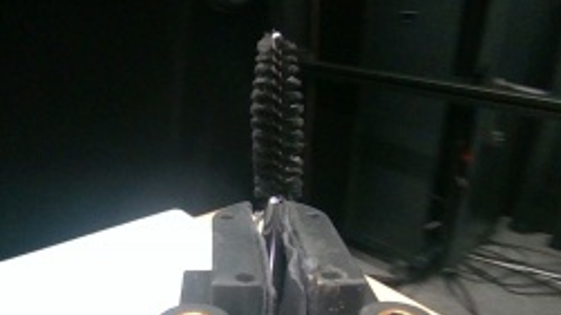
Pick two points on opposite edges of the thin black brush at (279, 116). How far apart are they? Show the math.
Real span ≈ 1.2 cm
Edges: (251, 116), (302, 116)
Span in the image = 302 - 251 = 51 px
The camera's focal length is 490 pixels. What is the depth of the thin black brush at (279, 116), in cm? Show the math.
Depth = focal length × real span / span in the image = 490 × 1.2 / 51 = 11.5 cm
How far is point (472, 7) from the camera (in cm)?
142.1
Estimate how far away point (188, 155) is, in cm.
145.0
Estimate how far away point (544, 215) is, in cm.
193.2
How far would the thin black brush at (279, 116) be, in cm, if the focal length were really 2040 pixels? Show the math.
Depth = focal length × real span / span in the image = 2040 × 1.2 / 51 = 48.0 cm
